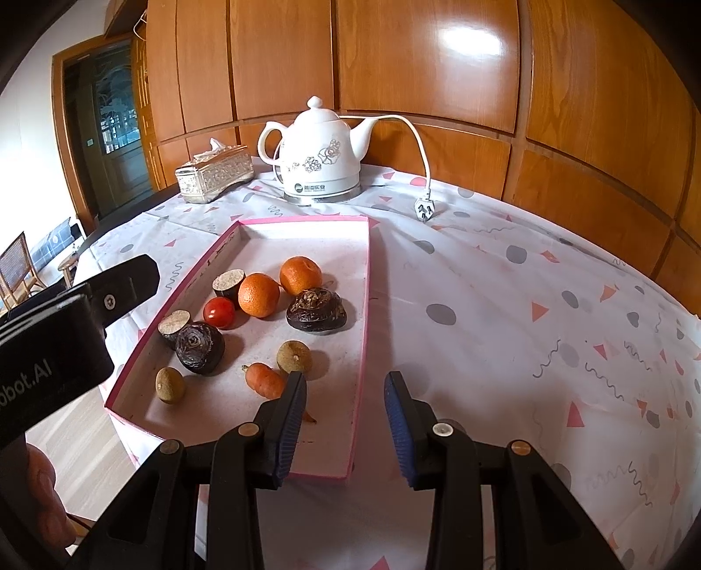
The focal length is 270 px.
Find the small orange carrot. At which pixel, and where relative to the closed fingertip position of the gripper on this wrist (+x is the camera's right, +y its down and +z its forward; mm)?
(263, 380), offset (-55, 13, 41)

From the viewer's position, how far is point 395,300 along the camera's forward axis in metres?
0.257

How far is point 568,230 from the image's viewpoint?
357mm

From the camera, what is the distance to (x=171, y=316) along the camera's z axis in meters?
0.213

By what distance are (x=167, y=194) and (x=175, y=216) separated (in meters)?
0.288

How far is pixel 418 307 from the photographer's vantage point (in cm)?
24.8

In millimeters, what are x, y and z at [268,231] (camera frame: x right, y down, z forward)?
(-104, -103, 351)

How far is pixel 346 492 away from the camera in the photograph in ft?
0.443

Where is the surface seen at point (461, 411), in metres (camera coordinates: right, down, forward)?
(0.084, 0.076, 0.171)

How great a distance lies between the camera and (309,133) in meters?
0.381

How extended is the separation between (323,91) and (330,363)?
0.594 m

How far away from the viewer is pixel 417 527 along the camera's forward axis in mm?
115

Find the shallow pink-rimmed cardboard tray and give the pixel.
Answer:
(360,307)

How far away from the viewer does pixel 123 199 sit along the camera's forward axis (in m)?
2.746

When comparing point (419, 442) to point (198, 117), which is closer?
point (419, 442)

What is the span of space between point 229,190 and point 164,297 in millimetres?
404

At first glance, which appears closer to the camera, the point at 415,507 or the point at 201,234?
the point at 415,507

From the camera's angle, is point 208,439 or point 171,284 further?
point 171,284

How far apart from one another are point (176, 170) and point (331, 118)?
401mm
